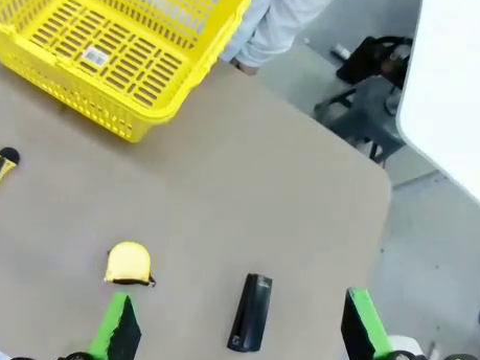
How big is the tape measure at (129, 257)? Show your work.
Actual size ≈ 5.9 cm
Edges: (128, 284), (130, 241)
Size in the image = √((130 - 128)² + (284 - 241)²) = 43 px
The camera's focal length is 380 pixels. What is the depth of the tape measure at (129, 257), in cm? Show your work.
Depth = focal length × actual size / size in the image = 380 × 5.9 / 43 = 52.1 cm
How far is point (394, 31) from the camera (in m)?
2.354
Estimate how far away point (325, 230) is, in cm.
64.6
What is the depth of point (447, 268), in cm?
198.3
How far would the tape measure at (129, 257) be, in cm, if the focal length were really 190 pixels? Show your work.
Depth = focal length × actual size / size in the image = 190 × 5.9 / 43 = 26.1 cm
